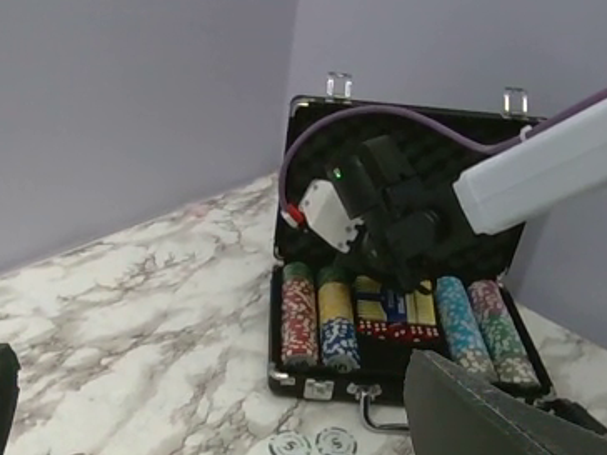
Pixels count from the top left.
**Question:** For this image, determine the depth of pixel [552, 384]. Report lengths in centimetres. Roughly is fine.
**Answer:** 75 centimetres

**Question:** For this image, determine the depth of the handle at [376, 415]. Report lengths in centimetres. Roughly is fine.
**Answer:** 67 centimetres

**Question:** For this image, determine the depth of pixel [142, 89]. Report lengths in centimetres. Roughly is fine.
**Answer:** 85 centimetres

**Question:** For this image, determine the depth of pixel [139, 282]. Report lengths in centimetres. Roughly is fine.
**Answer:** 81 centimetres

